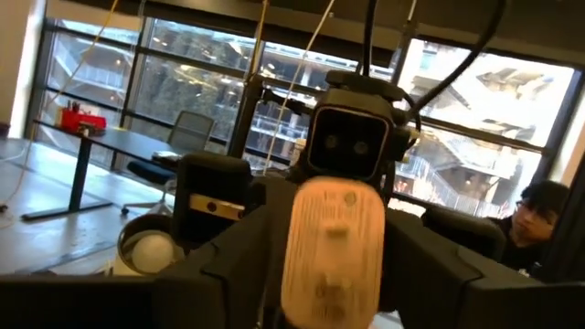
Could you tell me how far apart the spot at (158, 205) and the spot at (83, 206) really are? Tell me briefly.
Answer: Estimated: 0.64 m.
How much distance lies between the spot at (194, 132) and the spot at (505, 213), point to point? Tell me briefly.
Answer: Straight line: 3.22 m.
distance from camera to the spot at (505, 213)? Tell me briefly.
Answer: 2.98 m from the camera.
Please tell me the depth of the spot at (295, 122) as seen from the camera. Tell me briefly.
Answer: About 3.37 m.
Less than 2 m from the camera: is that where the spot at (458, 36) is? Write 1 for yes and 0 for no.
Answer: 0
